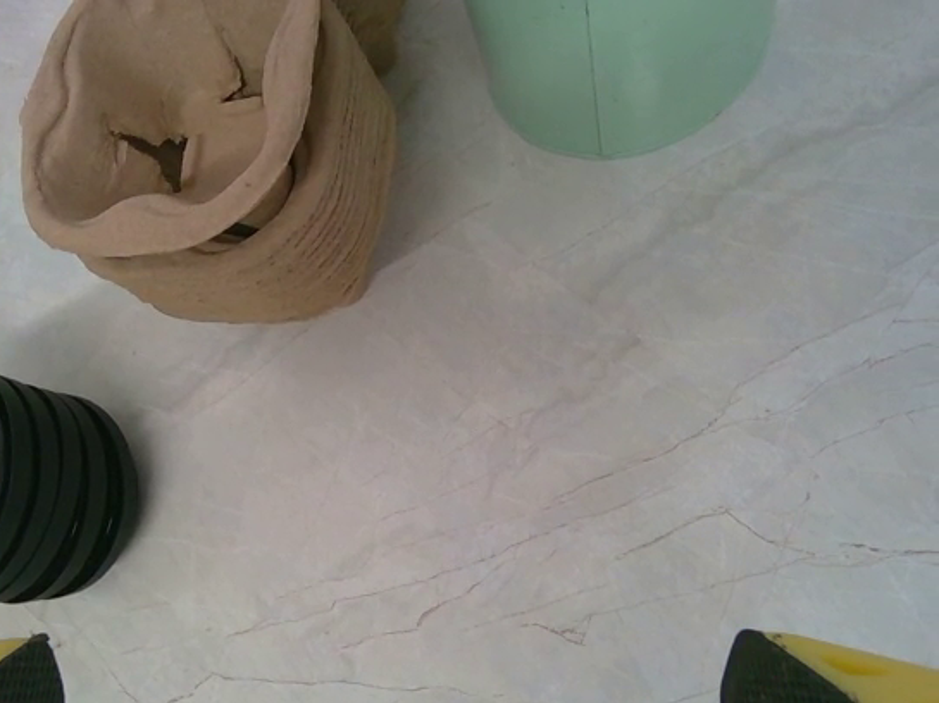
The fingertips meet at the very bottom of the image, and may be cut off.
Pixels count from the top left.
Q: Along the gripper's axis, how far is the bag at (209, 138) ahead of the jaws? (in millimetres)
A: 190mm ahead.
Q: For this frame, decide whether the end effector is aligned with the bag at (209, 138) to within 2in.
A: No.
